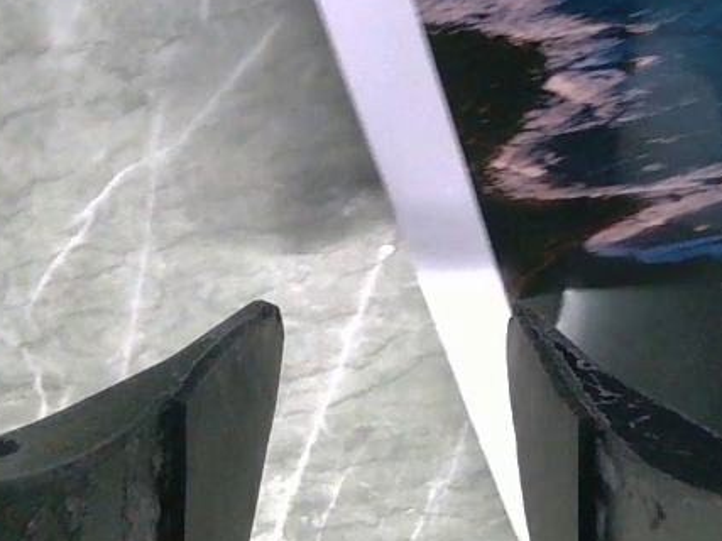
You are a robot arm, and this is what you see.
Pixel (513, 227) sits 0.15 m from the camera.
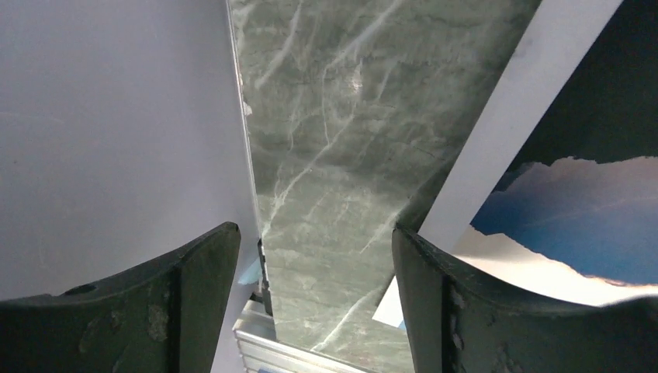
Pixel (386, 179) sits 0.14 m from the camera.
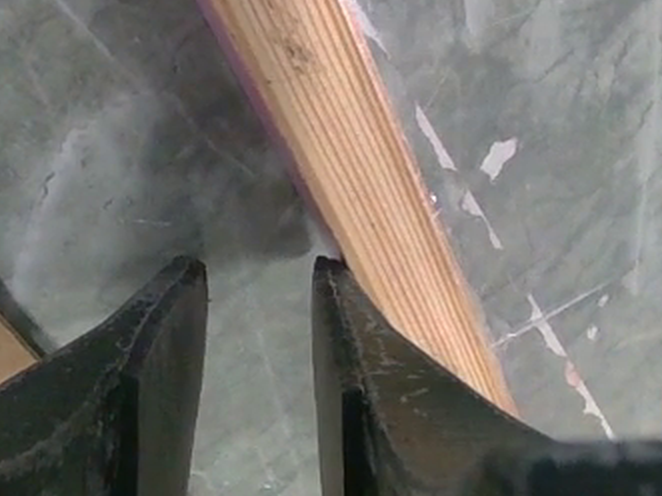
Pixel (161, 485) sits 0.11 m from the camera.
